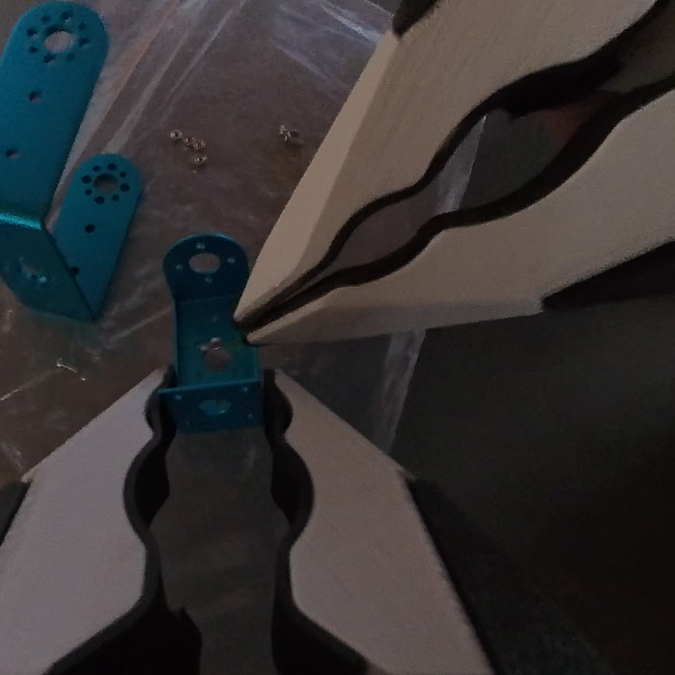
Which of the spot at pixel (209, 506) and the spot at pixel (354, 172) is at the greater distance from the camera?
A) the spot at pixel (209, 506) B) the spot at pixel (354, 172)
A
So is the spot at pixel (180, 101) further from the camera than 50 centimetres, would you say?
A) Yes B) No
B
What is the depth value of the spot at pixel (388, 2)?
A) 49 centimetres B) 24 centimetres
B
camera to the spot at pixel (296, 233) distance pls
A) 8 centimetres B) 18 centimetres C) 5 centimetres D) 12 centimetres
D
